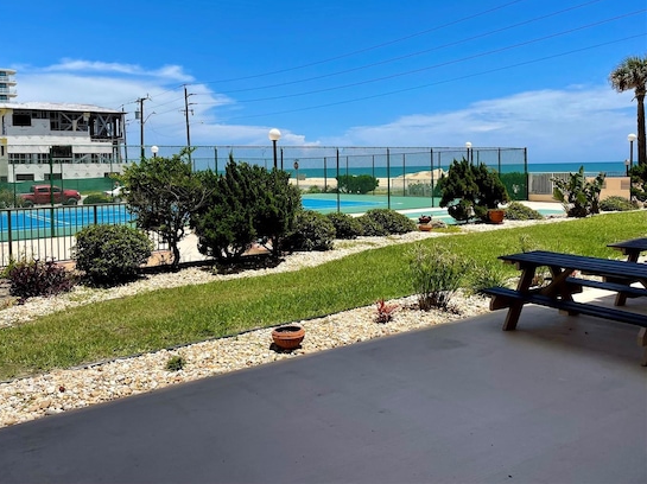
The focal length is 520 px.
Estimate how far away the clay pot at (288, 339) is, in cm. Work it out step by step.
Edge pixels: (271, 337), (304, 337)
True size ≈ 28.7 cm
Size in pixels = 304 − 271 = 33 px
Depth = focal length × true size / size in pixels = 520 × 28.7 / 33 = 452.2 cm
